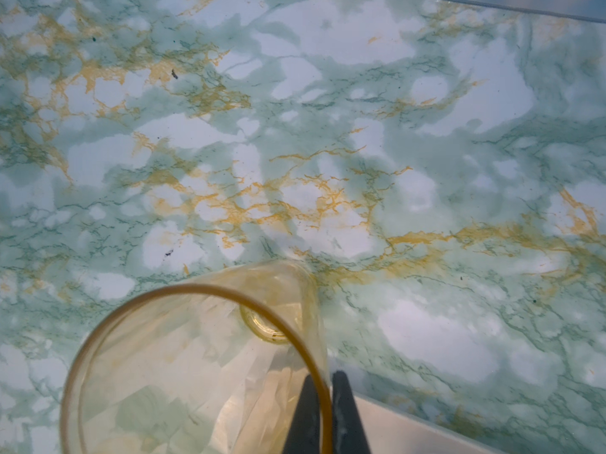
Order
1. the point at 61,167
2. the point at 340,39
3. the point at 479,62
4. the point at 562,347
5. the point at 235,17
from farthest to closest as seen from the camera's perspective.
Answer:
the point at 61,167, the point at 235,17, the point at 340,39, the point at 479,62, the point at 562,347

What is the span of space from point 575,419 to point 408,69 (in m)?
0.26

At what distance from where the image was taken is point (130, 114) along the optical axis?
0.28m

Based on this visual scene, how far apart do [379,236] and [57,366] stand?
12.25 inches

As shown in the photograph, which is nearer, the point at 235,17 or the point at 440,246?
the point at 440,246

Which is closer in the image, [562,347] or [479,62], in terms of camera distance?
[562,347]

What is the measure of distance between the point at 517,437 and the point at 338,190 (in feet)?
0.67

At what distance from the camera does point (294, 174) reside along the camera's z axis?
0.781 ft

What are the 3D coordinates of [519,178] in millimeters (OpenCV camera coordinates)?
(158, -34, 198)

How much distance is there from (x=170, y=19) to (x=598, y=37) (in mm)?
360

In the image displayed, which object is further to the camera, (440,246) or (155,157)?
(155,157)

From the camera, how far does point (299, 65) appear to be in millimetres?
246

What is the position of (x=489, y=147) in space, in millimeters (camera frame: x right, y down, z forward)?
(140, -56, 204)

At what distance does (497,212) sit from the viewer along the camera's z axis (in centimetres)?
19.9

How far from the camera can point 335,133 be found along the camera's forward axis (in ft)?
0.76

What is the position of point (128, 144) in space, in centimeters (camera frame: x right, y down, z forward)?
(-16.4, -7.4, 28.0)

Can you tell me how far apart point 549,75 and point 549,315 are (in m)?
0.16

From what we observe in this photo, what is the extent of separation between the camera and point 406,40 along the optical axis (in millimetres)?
226

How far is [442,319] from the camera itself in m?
0.20

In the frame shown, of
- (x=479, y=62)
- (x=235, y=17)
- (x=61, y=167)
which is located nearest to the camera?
(x=479, y=62)

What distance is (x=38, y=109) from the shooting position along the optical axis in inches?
12.17

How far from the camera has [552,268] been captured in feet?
0.61

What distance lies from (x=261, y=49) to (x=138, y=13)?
140 mm
